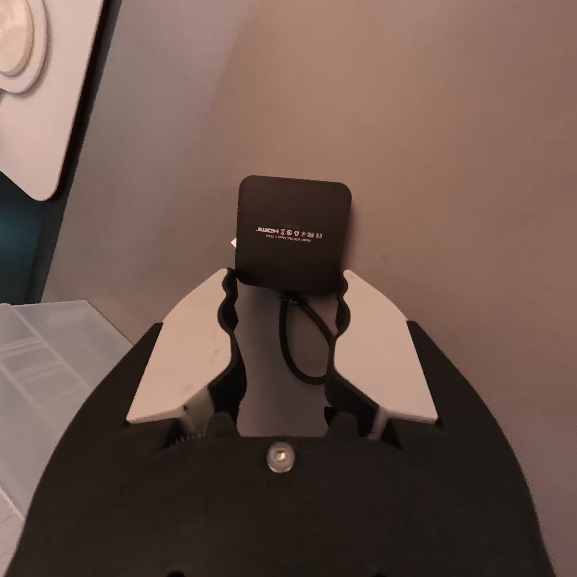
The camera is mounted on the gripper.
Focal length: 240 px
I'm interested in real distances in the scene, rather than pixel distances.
**Checking: how far is pixel 454,462 from pixel 58,388? No need to be exact. Use a full sentence.**
The segment joining pixel 454,462 and pixel 58,388 has a length of 20 cm.

**Based on this photo, what's the distance between pixel 412,370 and pixel 482,316? No need to be exact. Use a full sentence.**
Pixel 412,370 and pixel 482,316 sit about 8 cm from each other.

**Which is further off, pixel 482,316 or pixel 412,370? Use a full sentence.**
Depth comparison of pixel 482,316 and pixel 412,370: the farther is pixel 482,316.

